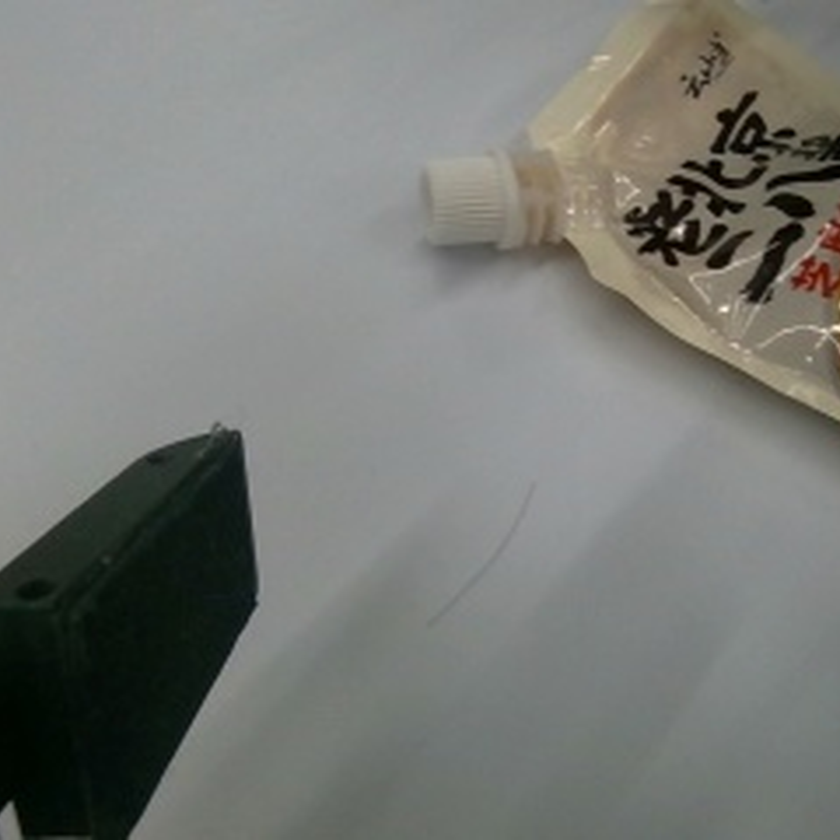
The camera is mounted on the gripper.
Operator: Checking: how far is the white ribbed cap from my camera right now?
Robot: 15.3 centimeters.
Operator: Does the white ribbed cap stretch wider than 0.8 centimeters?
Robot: Yep.
